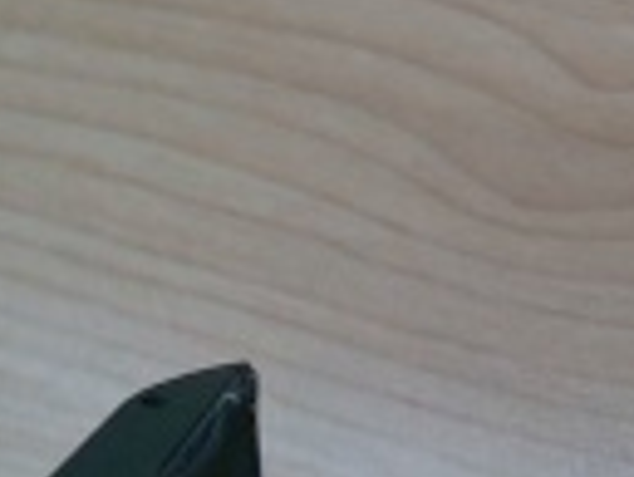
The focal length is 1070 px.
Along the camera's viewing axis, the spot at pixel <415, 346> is 14.7 cm out.
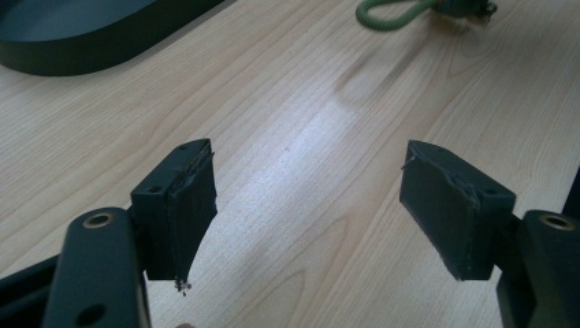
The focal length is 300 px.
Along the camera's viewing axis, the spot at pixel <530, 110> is 21.3 cm out.
